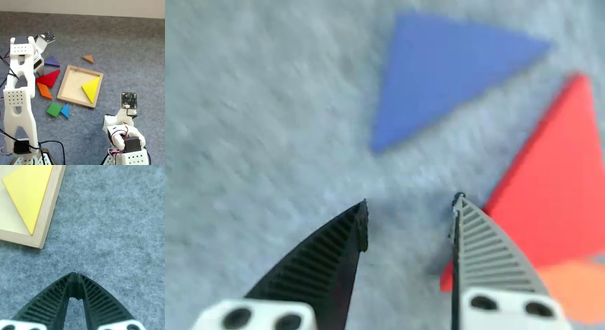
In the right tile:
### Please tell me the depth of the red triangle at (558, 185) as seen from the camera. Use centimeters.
Its depth is about 11.1 centimeters.

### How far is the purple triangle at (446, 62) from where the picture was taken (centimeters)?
Somewhere near 9.2 centimeters.

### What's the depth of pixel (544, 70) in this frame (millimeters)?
Approximately 98 millimeters.

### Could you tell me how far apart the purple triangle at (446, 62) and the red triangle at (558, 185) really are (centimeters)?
The distance is about 6.0 centimeters.

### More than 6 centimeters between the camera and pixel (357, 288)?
Yes.

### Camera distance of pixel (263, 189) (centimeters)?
About 12.1 centimeters from the camera.

